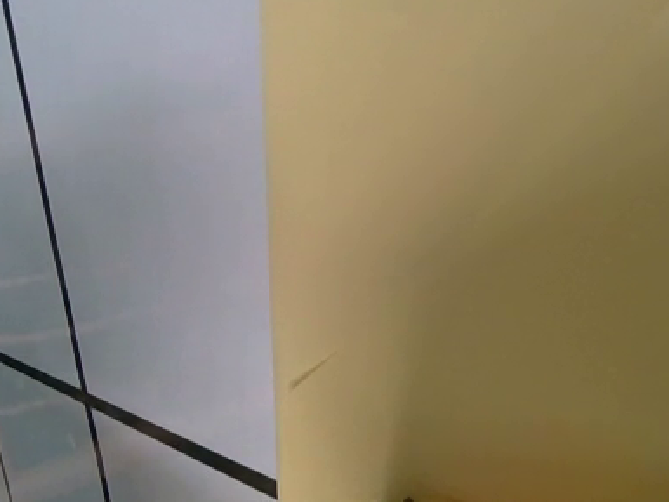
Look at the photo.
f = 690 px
Find the depth of pixel 33,124.
a: 29.2 cm b: 16.5 cm c: 51.7 cm d: 9.4 cm
b
what is the distance from camera to pixel 211,7 minus the distance to the sheet at 520,205
a: 2.1 cm b: 3.3 cm
b
Is pixel 549,117 in front of pixel 77,317, as seen from the camera?
a: Yes b: No
a
Distance, the sheet at 520,205 to pixel 211,7?
a: 41.5 cm b: 21.6 cm c: 5.9 cm d: 11.3 cm
c
How far from the camera would you say pixel 503,495 is?
a: 8.0 cm b: 13.7 cm
a
how far away is pixel 423,499 from the camera in this shot
a: 8.6 cm b: 12.9 cm
a
What's the length of the vector from pixel 503,495 to pixel 549,117?
a: 24.3 cm b: 13.8 cm c: 7.8 cm d: 4.5 cm
d
Tell me the distance from the camera to pixel 497,273.
a: 7.5 cm b: 16.5 cm
a
